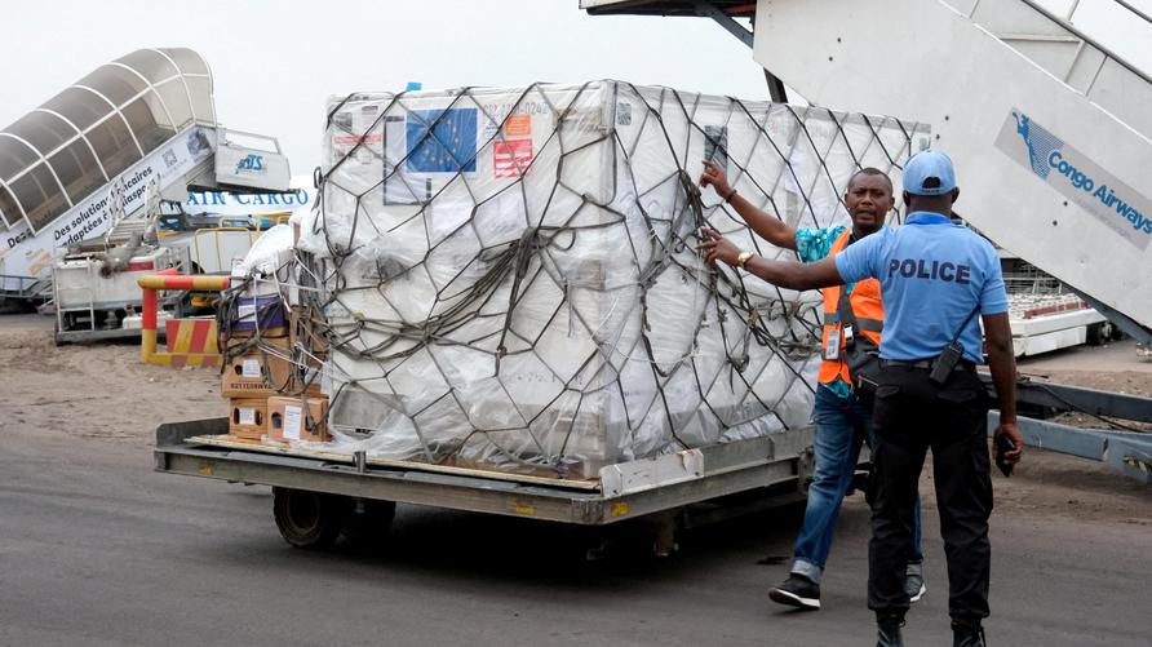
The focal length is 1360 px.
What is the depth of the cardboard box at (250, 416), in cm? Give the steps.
Endpoints: (248, 397), (248, 440)
Actual size ≈ 25.3 cm
Apparent size = 440 − 397 = 43 px
Distance from the camera = focal length × actual size / apparent size = 1360 × 25.3 / 43 = 800.2 cm
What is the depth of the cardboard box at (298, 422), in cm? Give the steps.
Endpoints: (267, 419), (327, 419)
Actual size ≈ 34.6 cm
Apparent size = 327 − 267 = 60 px
Distance from the camera = focal length × actual size / apparent size = 1360 × 34.6 / 60 = 784.3 cm
